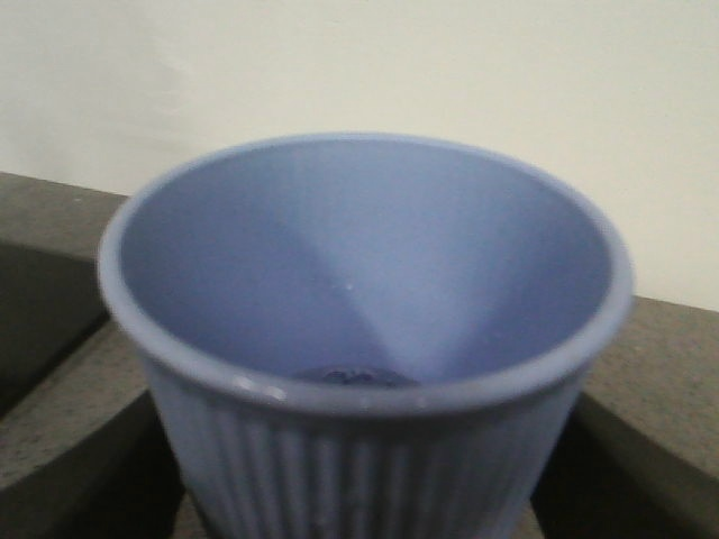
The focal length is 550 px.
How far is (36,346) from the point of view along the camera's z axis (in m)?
0.26

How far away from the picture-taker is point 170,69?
39.3 centimetres

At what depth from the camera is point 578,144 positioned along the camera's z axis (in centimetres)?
36.9

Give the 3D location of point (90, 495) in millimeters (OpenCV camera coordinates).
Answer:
(-35, 30, 71)

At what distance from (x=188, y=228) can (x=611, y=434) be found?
0.08 m

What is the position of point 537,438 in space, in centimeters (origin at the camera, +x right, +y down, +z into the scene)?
(2.2, 2.3, 7.0)

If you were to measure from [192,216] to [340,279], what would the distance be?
42 millimetres

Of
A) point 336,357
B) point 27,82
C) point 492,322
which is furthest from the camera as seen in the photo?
point 27,82

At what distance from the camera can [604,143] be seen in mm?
366

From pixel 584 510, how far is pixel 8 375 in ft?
0.80

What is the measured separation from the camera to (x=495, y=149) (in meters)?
0.38

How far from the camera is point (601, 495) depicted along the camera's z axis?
3.27 inches

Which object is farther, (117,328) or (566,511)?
(117,328)

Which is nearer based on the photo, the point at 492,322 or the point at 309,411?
the point at 309,411

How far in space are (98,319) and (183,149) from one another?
0.17 metres

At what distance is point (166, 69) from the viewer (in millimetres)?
394

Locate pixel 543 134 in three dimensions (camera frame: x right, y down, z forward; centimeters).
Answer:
(12.0, -8.3, 37.0)

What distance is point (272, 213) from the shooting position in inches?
4.65

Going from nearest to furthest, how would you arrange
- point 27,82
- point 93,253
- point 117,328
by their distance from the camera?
point 117,328 → point 93,253 → point 27,82

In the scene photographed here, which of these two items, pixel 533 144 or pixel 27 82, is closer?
pixel 533 144

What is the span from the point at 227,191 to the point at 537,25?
30.0cm

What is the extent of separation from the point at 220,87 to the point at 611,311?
0.37m

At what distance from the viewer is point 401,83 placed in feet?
1.22
